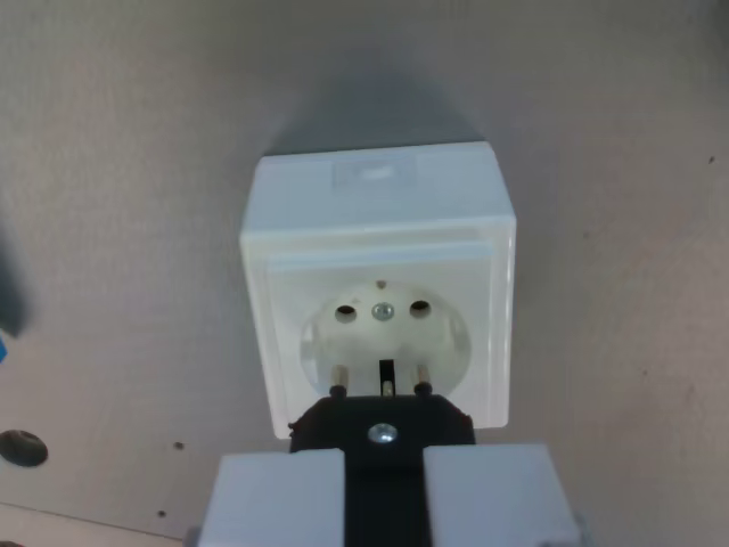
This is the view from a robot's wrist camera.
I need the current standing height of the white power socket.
51 mm
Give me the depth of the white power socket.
150 mm
